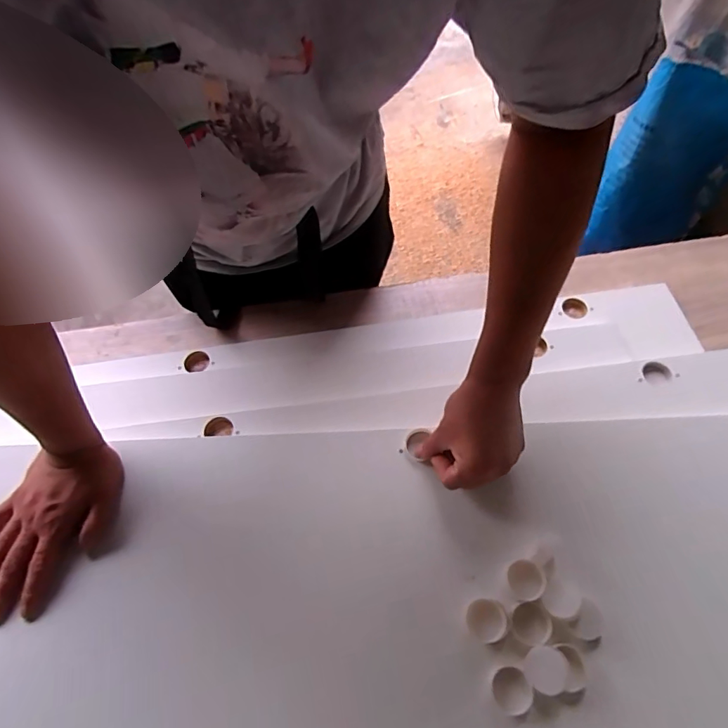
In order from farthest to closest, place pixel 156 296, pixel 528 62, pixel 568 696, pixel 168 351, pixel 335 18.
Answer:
pixel 156 296
pixel 168 351
pixel 568 696
pixel 528 62
pixel 335 18

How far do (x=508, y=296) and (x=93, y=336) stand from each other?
614 millimetres

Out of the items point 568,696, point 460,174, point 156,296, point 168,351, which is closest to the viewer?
point 568,696

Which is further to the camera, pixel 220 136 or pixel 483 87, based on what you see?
pixel 483 87

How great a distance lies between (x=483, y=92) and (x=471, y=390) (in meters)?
2.265

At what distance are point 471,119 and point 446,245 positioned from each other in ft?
2.729

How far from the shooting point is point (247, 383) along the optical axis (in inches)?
24.94

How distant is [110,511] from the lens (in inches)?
19.52

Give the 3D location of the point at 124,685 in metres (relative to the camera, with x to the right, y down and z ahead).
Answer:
(-0.445, 0.597, 0.843)

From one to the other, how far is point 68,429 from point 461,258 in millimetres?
1497

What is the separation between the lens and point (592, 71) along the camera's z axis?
0.291 metres

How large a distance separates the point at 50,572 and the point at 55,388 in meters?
0.193

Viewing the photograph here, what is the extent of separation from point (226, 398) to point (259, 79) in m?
0.435

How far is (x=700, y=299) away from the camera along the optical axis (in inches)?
26.70

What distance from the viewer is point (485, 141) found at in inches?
79.97

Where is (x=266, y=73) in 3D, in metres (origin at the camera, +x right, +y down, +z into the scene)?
(-0.057, -0.169, 0.264)

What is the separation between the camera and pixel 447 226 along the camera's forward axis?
70.26 inches

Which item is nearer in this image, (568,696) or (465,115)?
(568,696)

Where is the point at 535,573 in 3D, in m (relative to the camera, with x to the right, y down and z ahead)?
(0.166, 0.203, 0.440)

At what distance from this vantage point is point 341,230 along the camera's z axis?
65.3 cm

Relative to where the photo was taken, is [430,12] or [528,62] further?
[528,62]

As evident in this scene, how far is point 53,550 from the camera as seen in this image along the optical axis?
0.465 metres

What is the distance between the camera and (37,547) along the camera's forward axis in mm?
464
